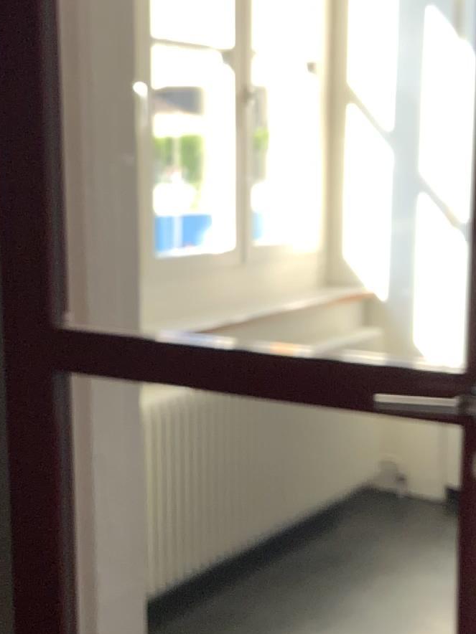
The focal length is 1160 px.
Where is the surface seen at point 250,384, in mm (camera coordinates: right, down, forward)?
(20, 117, 2018)

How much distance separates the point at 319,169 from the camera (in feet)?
16.1

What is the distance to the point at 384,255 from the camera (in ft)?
15.8

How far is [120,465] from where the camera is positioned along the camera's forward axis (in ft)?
9.56

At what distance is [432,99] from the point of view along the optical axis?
15.2 feet

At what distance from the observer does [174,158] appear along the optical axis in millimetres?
4055

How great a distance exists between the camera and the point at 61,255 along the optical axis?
7.60ft

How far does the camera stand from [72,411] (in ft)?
8.75

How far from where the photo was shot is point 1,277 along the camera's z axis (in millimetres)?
2314

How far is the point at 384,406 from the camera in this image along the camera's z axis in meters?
1.90
